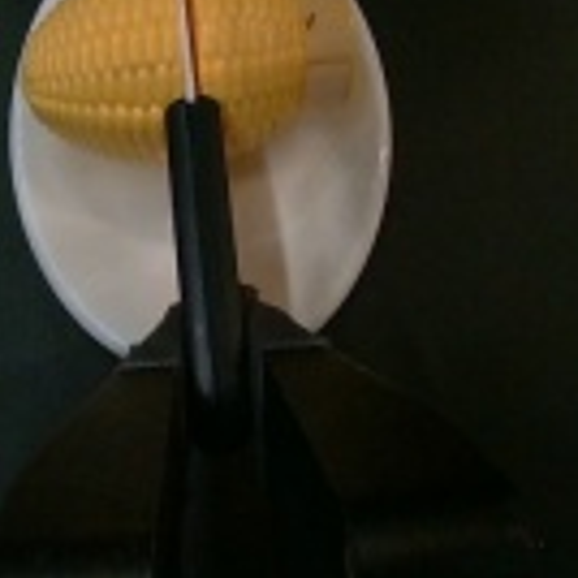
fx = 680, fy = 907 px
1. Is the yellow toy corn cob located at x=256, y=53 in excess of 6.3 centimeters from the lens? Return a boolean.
True
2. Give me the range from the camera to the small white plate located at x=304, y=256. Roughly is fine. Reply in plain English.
About 17 centimeters from the camera.
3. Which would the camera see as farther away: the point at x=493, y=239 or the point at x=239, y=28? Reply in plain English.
The point at x=493, y=239 is farther.
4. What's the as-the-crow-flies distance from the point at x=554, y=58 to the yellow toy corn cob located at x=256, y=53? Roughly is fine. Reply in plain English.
Estimated: 9 centimeters.
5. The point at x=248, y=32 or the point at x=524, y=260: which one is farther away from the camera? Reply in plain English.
Probably the point at x=524, y=260.
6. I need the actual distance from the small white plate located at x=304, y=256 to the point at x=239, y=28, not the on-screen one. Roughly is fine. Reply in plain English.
I'd say 5 centimeters.
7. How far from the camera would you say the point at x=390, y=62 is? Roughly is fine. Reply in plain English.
Roughly 18 centimeters from the viewpoint.
